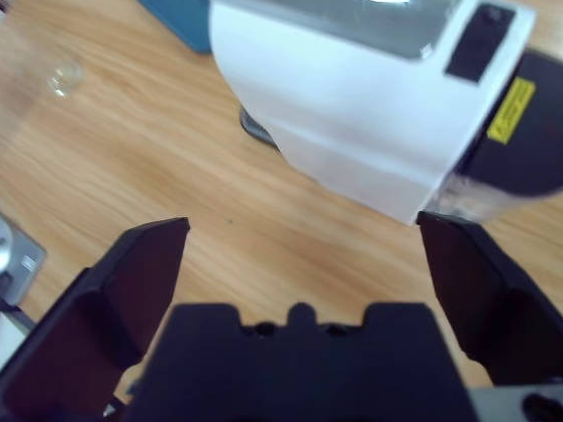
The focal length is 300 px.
shallower of the spot at (524,248) and the spot at (372,133): The spot at (372,133)
estimated depth of the spot at (370,237): 35.6 cm
further back: the spot at (446,182) or the spot at (430,94): The spot at (446,182)
sensor-to-coffee machine located at (379,109) distance: 18.5 cm
true distance the spot at (346,232) to the coffee machine located at (379,109): 20.2 cm
